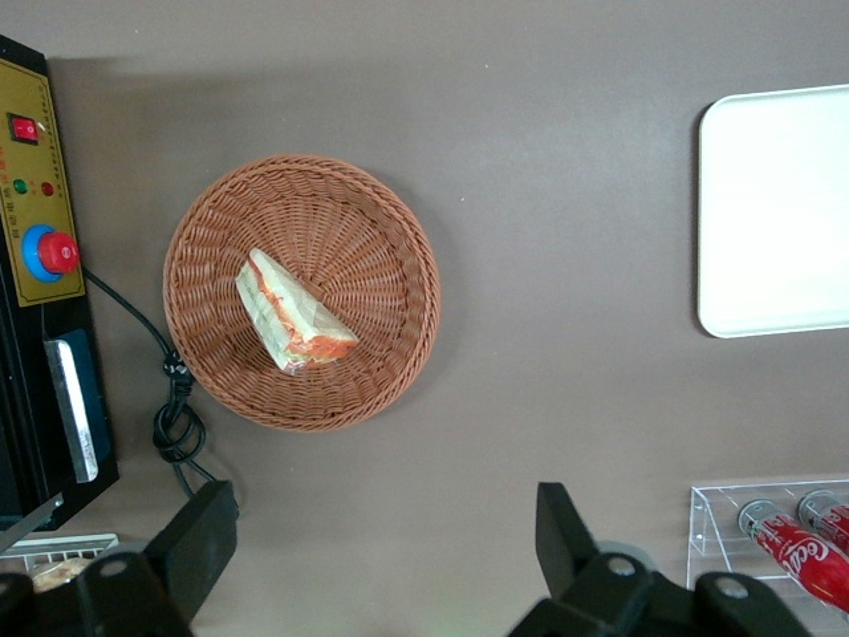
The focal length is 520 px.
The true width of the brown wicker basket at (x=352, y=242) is 0.29 metres.
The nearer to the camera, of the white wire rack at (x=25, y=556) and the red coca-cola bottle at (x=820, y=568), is the red coca-cola bottle.
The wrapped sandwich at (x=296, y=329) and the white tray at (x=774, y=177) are 0.54 metres apart.
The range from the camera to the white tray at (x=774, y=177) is 0.57 metres.
